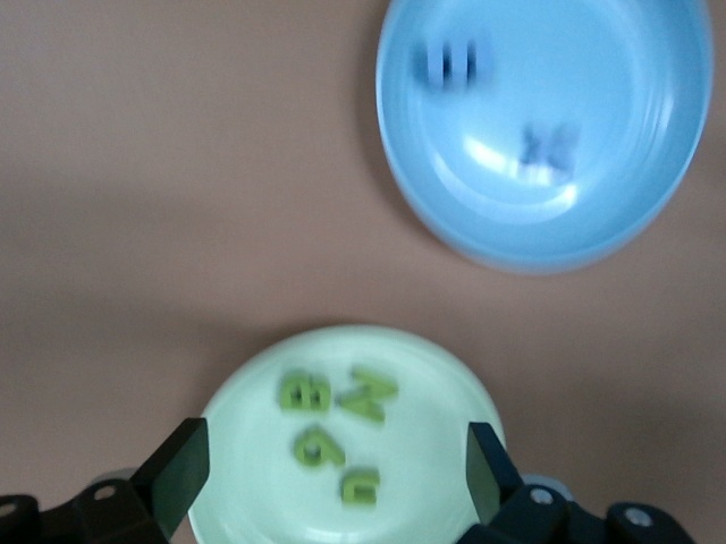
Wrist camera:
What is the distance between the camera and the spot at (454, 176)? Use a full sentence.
The spot at (454, 176) sits 243 mm from the camera.
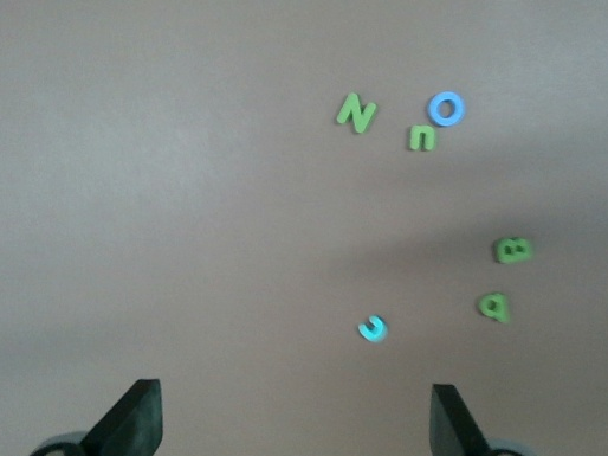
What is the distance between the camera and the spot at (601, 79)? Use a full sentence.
The spot at (601, 79) sits 464 mm from the camera.
